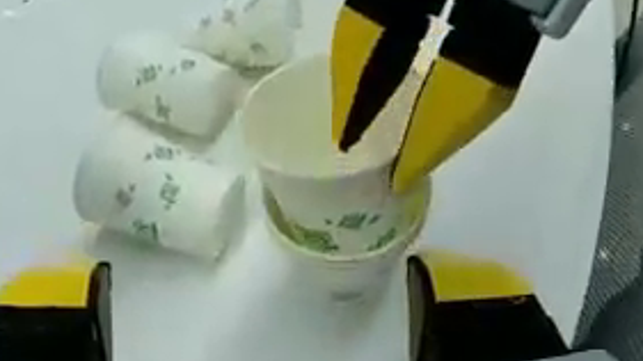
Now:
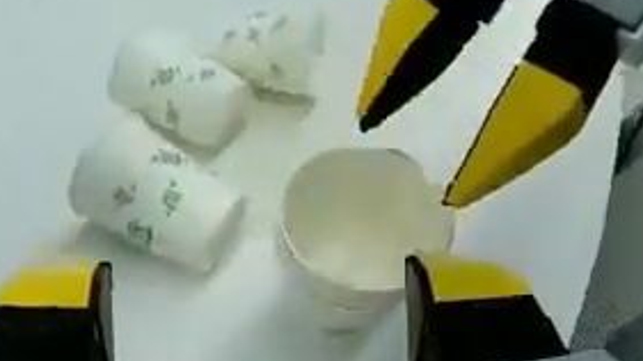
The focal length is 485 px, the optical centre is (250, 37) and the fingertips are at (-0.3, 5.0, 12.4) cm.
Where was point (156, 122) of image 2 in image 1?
[149, 118]
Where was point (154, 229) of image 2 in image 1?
[157, 224]
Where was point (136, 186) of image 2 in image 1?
[134, 185]
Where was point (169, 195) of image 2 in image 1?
[167, 189]
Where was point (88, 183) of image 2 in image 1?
[90, 189]
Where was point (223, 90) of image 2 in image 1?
[206, 78]
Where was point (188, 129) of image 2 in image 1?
[180, 119]
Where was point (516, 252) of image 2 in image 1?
[517, 198]
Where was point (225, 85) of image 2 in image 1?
[207, 73]
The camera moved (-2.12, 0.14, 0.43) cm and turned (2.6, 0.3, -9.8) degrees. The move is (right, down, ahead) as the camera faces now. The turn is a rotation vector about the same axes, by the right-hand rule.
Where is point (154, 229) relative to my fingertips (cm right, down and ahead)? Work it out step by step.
Match in image 1: (157, 224)
Lens distortion: too large to triangulate
Estimated depth: about 23.7 cm
Right of the camera: about -5.1 cm
Down from the camera: about 10.1 cm
Offset = (right, down, depth) - fingertips = (-5.1, 10.1, 23.7) - (-0.3, 5.0, 12.4) = (-4.8, 5.1, 11.3) cm
Between the fingers? no
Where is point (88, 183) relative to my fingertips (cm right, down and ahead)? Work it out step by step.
Match in image 1: (90, 189)
Lens distortion: too large to triangulate
Estimated depth: about 24.6 cm
Right of the camera: about -8.9 cm
Down from the camera: about 8.0 cm
Offset = (right, down, depth) - fingertips = (-8.9, 8.0, 24.6) - (-0.3, 5.0, 12.4) = (-8.6, 3.0, 12.2) cm
Between the fingers? no
